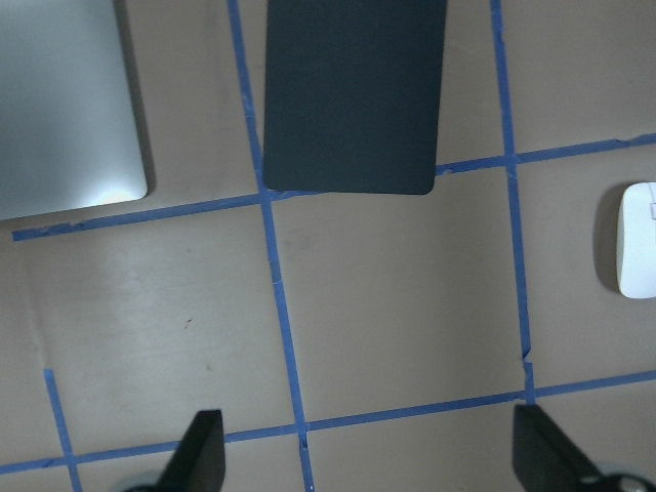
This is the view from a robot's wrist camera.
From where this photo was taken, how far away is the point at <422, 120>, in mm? 449 millimeters
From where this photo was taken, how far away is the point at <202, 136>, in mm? 450 millimeters
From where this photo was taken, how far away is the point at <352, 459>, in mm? 498 millimeters
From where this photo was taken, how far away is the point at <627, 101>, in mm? 449 millimeters
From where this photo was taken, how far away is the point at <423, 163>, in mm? 454 millimeters
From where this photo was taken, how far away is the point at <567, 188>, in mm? 460 millimeters
